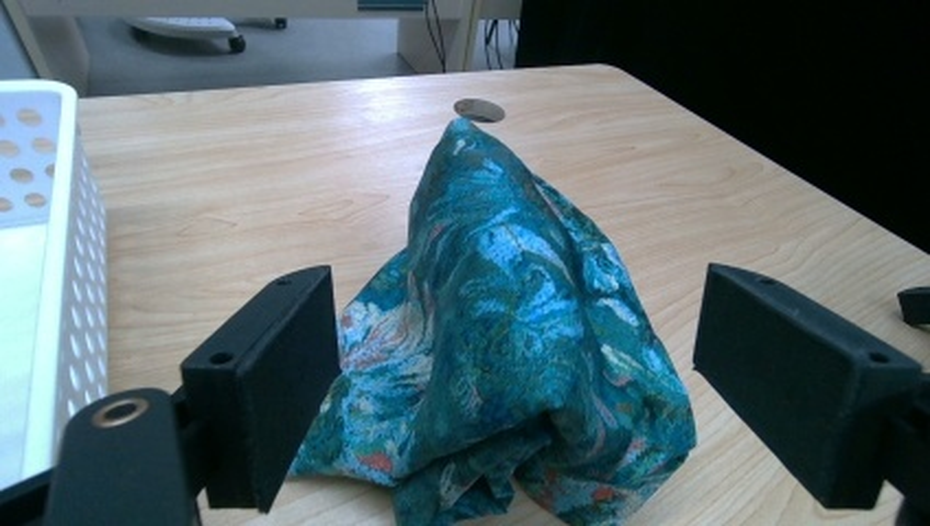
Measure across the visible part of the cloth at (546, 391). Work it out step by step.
Physical size ≈ 15.1 cm
Endpoints: (363, 288), (678, 465)
Size in pixels = √((678 − 363)² + (465 − 288)²) = 361 px
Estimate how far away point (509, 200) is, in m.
0.161
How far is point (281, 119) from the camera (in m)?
0.381
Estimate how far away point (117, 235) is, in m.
0.261
